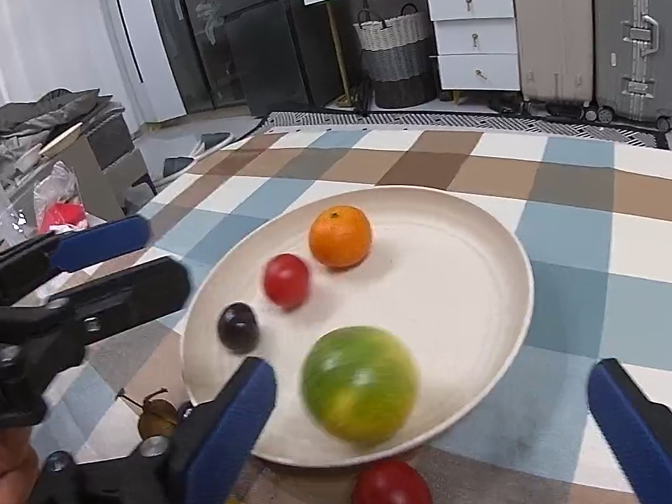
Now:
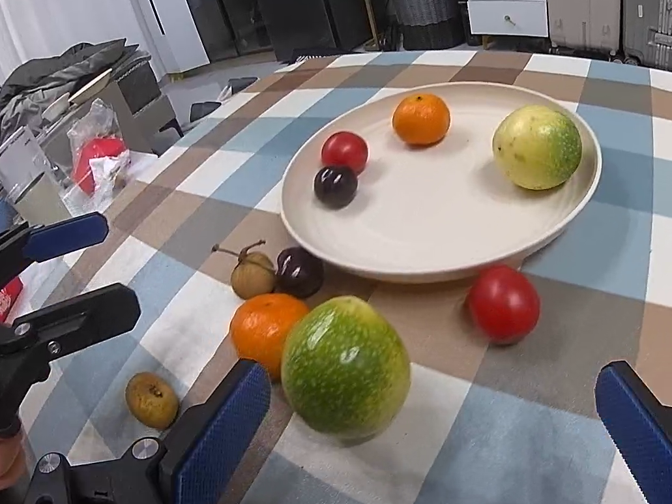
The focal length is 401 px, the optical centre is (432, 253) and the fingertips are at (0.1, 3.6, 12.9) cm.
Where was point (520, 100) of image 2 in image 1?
[453, 207]
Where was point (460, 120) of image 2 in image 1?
[388, 232]
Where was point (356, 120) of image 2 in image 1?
[280, 229]
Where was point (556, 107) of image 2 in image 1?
[491, 220]
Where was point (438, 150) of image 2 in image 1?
[362, 271]
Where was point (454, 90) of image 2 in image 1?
[383, 195]
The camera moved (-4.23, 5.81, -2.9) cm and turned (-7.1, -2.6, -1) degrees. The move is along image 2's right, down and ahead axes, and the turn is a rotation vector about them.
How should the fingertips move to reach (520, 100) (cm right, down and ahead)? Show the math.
In image 1: (453, 207)
Lens distortion: too large to triangulate
Estimated depth ≈ 30.1 cm
Right of the camera ≈ 7.1 cm
Down from the camera ≈ -12.4 cm
From the fingertips = (right, down, depth) - fingertips = (7.1, -12.4, 30.1) - (0.1, 3.6, 12.9) = (7.0, -16.0, 17.2) cm
Is that point where the fingertips would close? no
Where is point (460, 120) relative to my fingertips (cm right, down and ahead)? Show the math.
In image 1: (388, 232)
Lens distortion: too large to triangulate
Estimated depth ≈ 31.9 cm
Right of the camera ≈ 2.3 cm
Down from the camera ≈ -11.0 cm
From the fingertips = (right, down, depth) - fingertips = (2.3, -11.0, 31.9) - (0.1, 3.6, 12.9) = (2.2, -14.6, 19.0) cm
Is that point where the fingertips would close? no
